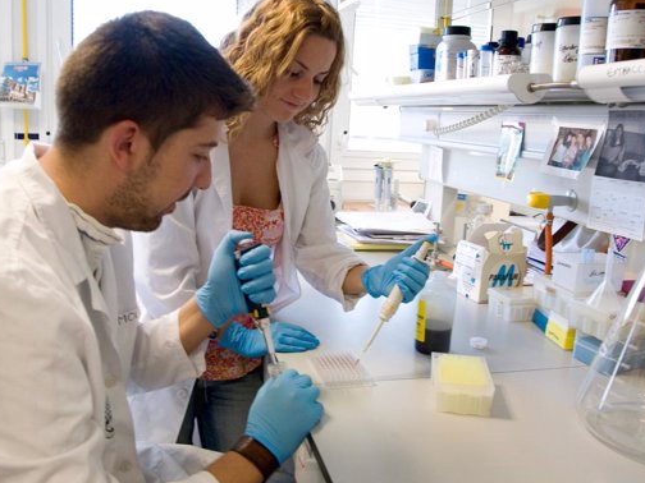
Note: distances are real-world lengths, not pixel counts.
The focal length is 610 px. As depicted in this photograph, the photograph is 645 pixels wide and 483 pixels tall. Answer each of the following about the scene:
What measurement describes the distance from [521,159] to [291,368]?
0.87 metres

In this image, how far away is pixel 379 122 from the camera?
3336mm

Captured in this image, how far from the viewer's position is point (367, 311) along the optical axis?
1.48m

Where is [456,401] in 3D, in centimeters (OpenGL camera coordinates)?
(21, -25, -97)

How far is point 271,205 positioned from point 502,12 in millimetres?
907

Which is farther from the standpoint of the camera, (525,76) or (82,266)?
(525,76)

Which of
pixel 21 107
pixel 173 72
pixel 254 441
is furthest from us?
pixel 21 107

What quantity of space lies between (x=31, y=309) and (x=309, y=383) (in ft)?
1.54

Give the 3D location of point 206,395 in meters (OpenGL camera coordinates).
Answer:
(-0.28, -0.37, -1.48)

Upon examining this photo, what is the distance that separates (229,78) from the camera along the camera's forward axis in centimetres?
82

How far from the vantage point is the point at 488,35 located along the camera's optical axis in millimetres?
1885

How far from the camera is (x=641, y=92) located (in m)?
0.99

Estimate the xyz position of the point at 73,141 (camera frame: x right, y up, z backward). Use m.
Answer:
(-0.33, 0.13, -0.80)

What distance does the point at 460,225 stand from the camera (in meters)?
2.18

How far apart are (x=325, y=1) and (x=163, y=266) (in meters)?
0.73

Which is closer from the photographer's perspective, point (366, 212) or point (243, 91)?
point (243, 91)

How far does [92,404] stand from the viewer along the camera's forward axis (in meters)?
0.75

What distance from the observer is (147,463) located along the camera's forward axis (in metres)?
1.09

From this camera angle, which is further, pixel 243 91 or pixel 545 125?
pixel 545 125

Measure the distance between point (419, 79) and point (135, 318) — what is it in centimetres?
109

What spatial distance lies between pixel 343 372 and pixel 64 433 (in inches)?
21.0

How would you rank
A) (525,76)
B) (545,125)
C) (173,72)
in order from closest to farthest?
(173,72) < (525,76) < (545,125)

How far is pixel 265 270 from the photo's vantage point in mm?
1129
